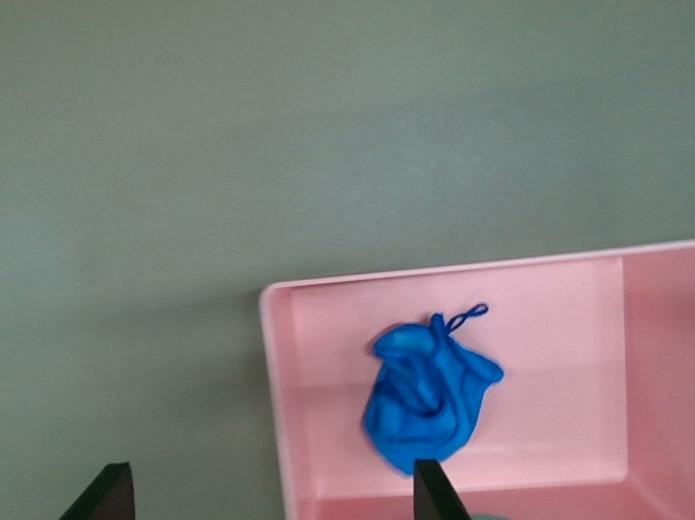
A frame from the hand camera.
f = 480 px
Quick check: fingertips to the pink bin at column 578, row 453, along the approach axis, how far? About 10.2 inches.
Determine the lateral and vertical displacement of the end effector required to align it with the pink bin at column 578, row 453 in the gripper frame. Right: 10.6 inches; down: 4.6 inches.
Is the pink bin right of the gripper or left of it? Right.
